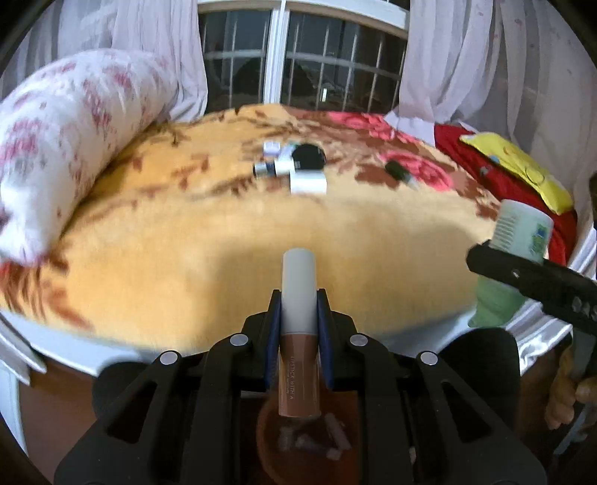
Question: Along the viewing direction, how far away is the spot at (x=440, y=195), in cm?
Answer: Roughly 39.5 centimetres.

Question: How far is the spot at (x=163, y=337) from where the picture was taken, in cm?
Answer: Its depth is about 13.9 centimetres.

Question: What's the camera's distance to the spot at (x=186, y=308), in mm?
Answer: 154 millimetres.

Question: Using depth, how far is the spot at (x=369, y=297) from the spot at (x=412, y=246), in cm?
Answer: 7.9 centimetres or so.

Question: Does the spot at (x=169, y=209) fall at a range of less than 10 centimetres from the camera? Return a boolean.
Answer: False

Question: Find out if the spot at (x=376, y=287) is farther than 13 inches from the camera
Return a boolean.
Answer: False

